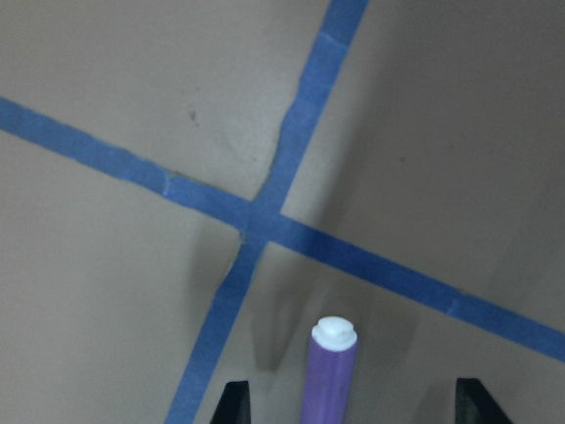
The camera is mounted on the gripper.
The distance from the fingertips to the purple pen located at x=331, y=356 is 2.4 cm.
